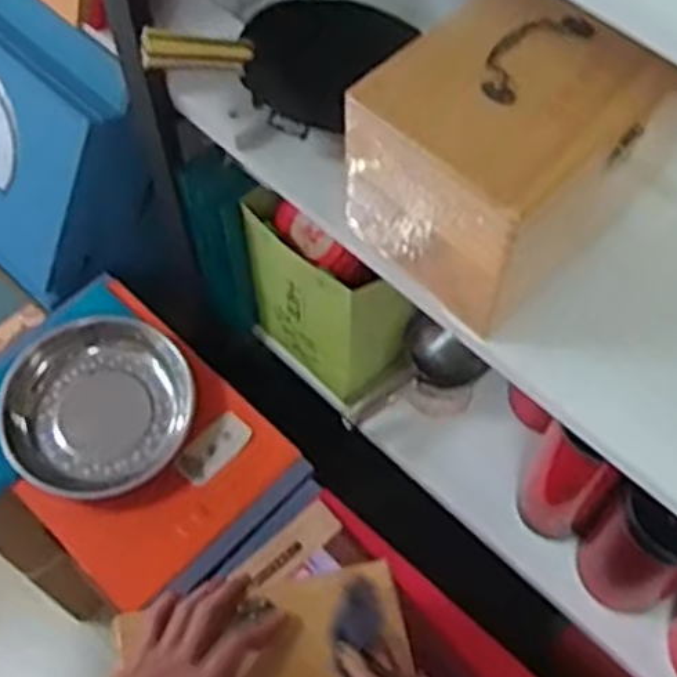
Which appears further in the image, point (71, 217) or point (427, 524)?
point (427, 524)

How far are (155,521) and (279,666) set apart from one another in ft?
0.925

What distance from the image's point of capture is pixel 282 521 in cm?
92.0

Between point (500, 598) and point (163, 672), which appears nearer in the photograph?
point (163, 672)

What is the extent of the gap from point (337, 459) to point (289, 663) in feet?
2.205

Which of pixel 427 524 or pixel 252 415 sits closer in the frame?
pixel 252 415

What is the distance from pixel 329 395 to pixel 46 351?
0.995ft

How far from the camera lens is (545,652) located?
1.292m

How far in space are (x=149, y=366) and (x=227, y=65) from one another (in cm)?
38.0

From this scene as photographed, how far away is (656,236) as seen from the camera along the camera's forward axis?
72.9 cm

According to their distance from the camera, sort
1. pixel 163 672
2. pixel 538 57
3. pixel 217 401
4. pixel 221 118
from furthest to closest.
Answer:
pixel 217 401 > pixel 221 118 > pixel 163 672 > pixel 538 57

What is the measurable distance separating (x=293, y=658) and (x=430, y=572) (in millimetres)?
680

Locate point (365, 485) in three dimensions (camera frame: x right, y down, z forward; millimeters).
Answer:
(42, 225, 1378)

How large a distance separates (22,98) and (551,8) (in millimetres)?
648

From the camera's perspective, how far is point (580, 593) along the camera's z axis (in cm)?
91.1

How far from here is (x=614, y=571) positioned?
850 millimetres

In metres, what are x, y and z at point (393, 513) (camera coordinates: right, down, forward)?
(0.084, 0.267, 1.375)

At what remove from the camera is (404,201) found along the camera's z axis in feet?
2.088

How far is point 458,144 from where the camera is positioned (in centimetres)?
57.4

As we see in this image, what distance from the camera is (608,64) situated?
0.593 metres

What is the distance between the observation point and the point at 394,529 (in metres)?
1.369

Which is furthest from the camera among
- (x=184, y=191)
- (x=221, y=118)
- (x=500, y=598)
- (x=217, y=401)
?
(x=500, y=598)

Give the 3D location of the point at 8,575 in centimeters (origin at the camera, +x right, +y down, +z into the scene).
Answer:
(-63.9, 45.9, 176.2)
